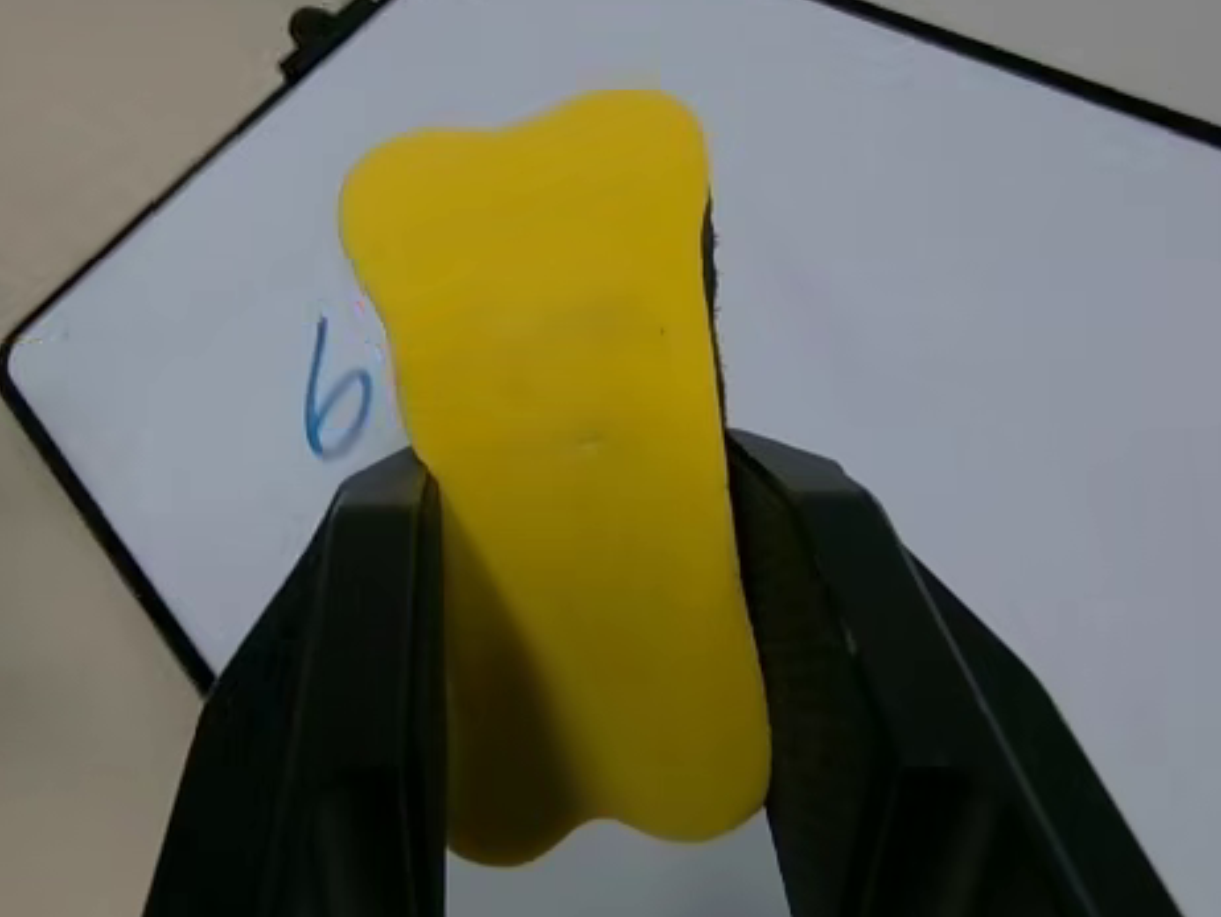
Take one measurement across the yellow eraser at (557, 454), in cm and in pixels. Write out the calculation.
Physical size ≈ 6.2 cm
Edge pixels: (515, 124), (603, 817)
Size in the image = √((603 − 515)² + (817 − 124)²) = 699 px
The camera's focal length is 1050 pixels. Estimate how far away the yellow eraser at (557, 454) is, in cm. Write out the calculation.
Depth = focal length × physical size / size in the image = 1050 × 6.2 / 699 = 9.3 cm
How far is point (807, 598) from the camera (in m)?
0.075
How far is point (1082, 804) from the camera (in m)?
0.061
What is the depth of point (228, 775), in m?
0.063
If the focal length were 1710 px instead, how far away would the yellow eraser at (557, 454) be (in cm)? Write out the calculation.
Depth = focal length × physical size / size in the image = 1710 × 6.2 / 699 = 15.2 cm
